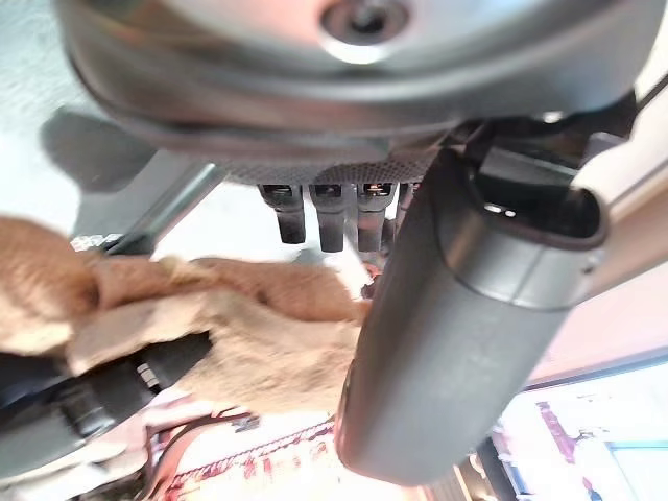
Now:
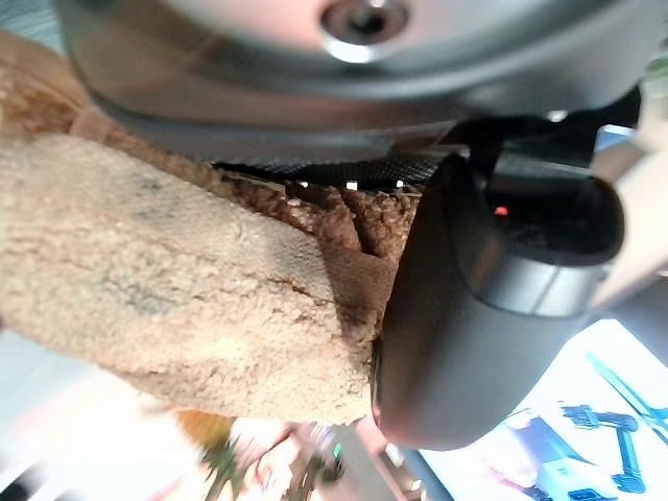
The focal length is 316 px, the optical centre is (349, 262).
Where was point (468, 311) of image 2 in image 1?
on the gripper
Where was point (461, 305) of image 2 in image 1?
on the gripper
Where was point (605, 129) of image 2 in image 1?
on the gripper
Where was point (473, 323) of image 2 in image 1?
on the gripper
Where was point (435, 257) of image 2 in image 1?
on the gripper
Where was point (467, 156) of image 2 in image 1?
on the gripper
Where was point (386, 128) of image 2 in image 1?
on the gripper
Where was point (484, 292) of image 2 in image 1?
on the gripper
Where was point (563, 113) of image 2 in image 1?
on the gripper
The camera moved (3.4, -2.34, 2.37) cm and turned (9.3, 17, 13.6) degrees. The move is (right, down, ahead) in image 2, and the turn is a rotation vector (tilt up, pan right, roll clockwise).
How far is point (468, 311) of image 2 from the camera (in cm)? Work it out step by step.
In image 1: it moves with the camera, so can't triangulate
Estimated depth ≈ 6.0 cm
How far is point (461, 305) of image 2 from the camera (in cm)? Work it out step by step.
In image 1: it moves with the camera, so can't triangulate
Estimated depth ≈ 6.1 cm
